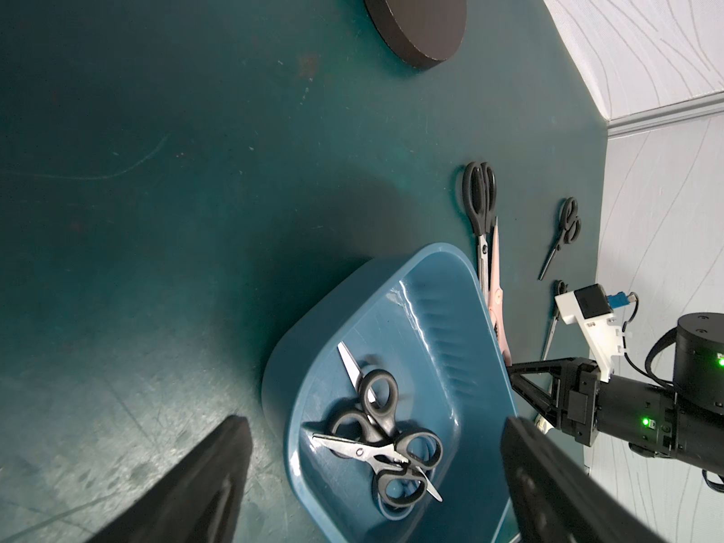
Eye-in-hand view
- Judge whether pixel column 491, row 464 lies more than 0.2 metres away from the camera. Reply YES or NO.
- YES.
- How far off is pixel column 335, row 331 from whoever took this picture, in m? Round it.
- About 0.14 metres.
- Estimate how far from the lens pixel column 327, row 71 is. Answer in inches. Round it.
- About 8 inches.
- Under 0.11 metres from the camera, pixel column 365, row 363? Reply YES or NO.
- NO.
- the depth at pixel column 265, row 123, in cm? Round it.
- About 18 centimetres.
